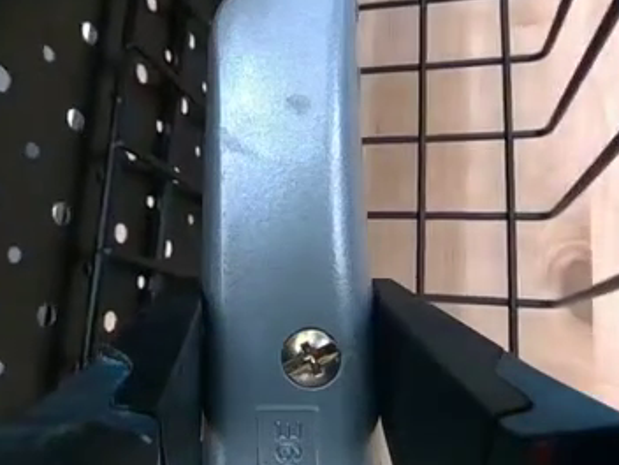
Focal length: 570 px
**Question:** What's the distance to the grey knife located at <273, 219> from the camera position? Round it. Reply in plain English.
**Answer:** 0.08 m.

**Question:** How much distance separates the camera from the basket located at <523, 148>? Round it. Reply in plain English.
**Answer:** The camera is 0.24 m from the basket located at <523, 148>.

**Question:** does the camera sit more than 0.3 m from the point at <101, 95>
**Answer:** no

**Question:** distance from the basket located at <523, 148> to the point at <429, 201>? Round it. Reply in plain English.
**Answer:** Somewhere around 0.04 m.

